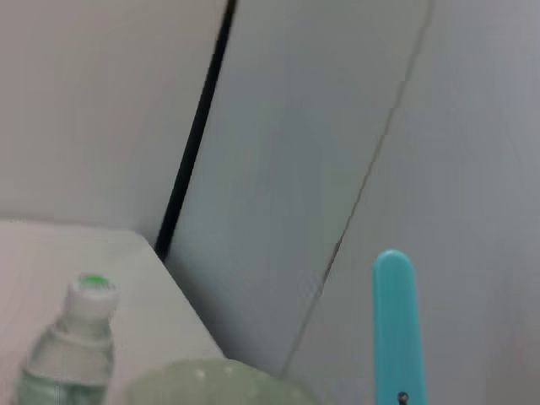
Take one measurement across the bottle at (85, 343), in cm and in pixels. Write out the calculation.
Actual size ≈ 4.8 cm
Endpoints: (39, 338), (112, 346)
Apparent size = √((112 − 39)² + (346 − 338)²) = 73 px
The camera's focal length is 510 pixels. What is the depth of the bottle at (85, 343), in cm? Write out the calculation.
Distance = focal length × actual size ÷ apparent size = 510 × 4.8 ÷ 73 = 33.5 cm
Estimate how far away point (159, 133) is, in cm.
80.9
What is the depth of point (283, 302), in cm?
59.1
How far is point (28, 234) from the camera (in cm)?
74.1
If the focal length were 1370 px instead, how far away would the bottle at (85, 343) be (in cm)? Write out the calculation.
Distance = focal length × actual size ÷ apparent size = 1370 × 4.8 ÷ 73 = 90.1 cm
